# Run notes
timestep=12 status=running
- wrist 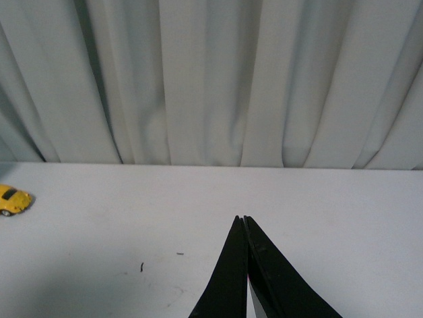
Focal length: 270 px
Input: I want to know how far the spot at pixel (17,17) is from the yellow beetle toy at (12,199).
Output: 279 mm
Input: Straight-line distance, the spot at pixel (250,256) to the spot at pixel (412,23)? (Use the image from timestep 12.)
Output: 454 mm
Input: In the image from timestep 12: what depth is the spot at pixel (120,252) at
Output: 386 mm
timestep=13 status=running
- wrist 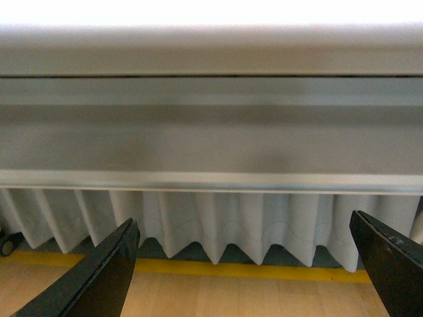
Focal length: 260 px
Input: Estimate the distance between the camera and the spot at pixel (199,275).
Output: 746 mm
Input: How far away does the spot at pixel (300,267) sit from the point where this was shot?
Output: 747 mm
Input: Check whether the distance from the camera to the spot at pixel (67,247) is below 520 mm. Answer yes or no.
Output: no
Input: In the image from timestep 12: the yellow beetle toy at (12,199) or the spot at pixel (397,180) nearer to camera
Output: the yellow beetle toy at (12,199)
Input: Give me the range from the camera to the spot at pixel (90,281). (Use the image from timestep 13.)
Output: 69 mm
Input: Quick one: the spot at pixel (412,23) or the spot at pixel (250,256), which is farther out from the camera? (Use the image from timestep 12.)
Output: the spot at pixel (412,23)
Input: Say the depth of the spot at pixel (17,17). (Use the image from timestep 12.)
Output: 388 mm
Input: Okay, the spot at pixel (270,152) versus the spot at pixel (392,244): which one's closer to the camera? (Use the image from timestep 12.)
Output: the spot at pixel (392,244)
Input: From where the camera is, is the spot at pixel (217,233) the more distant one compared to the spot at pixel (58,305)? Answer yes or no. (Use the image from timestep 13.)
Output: yes
